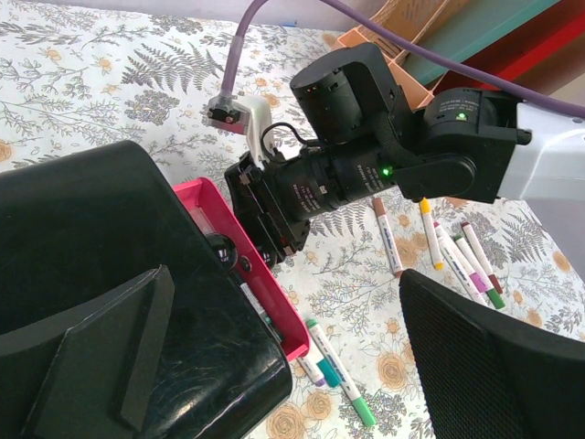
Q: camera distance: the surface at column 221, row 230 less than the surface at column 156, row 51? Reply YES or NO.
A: YES
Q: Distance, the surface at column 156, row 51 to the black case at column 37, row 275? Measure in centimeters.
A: 45.9 cm
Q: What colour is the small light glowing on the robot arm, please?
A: Green.
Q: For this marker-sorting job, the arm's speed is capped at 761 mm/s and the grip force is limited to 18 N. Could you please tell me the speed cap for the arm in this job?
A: The arm's speed is capped at 761 mm/s.
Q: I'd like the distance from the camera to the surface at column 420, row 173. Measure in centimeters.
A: 29.3 cm
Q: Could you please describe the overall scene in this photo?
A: A black and white robot arm reaches over a table covered with a floral-patterned cloth. A large glossy black object sits on the left beside a bright pink container, and several markers are scattered on the cloth. Dark gripper fingers show at the lower edges of the view.
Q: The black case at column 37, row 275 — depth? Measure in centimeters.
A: 18.6 cm
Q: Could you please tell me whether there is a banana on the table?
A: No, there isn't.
